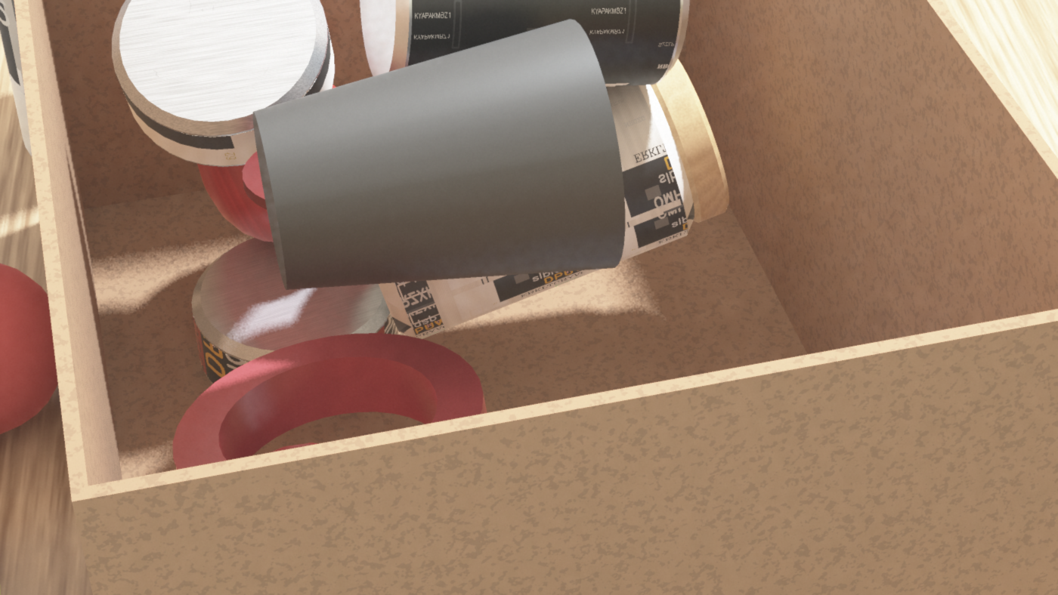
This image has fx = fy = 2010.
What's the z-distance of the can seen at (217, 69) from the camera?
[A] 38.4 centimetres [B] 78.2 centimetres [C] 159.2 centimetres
B
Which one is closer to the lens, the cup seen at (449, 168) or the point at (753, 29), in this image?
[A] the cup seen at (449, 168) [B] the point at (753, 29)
A
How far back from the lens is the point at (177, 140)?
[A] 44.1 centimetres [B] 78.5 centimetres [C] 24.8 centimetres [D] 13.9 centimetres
B
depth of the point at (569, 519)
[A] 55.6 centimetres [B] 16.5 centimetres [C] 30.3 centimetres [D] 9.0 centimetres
A
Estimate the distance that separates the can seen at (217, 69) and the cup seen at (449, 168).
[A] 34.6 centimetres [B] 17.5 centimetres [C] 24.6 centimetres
B
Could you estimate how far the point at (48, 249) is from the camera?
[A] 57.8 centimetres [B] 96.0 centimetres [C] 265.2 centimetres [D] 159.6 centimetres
A
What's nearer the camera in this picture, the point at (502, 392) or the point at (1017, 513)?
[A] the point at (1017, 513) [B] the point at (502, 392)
A
